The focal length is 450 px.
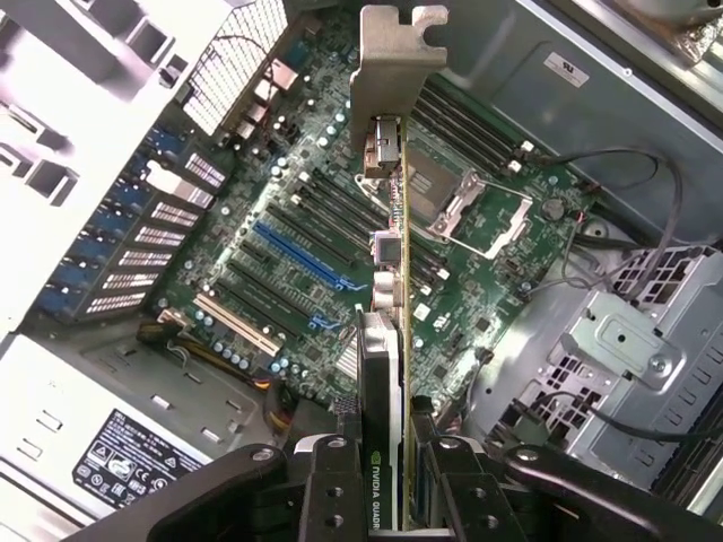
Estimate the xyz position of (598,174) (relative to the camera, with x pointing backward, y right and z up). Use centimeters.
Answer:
(-39.2, 21.1, 9.1)

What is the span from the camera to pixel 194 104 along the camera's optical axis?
12.17 inches

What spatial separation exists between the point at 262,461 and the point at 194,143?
0.253 metres

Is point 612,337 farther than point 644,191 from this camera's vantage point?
No

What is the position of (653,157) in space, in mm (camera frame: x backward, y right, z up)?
(-316, 211, 86)

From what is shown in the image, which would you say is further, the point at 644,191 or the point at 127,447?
the point at 644,191

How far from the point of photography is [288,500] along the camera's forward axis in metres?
0.099

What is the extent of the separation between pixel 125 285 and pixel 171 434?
136 mm

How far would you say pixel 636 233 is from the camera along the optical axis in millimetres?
429

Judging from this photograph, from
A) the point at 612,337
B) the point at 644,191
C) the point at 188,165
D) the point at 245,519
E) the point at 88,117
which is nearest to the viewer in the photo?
the point at 245,519

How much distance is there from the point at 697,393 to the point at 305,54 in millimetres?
430

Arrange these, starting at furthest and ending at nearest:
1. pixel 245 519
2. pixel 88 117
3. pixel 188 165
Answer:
1. pixel 88 117
2. pixel 188 165
3. pixel 245 519

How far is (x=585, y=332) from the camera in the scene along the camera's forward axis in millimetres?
333

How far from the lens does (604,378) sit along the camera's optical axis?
35.0 centimetres

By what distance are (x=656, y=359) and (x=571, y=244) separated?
11.6 cm

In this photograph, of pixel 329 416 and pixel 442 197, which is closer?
pixel 329 416

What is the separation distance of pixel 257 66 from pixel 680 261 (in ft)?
1.243

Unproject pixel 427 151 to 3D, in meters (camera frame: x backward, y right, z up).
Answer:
(-0.405, 0.061, 0.114)

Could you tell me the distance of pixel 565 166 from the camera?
1.347 ft

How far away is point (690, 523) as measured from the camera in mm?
77

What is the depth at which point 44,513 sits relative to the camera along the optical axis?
1.408 feet

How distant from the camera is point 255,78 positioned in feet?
1.202

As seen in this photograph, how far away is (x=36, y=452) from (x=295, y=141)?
29.8 cm
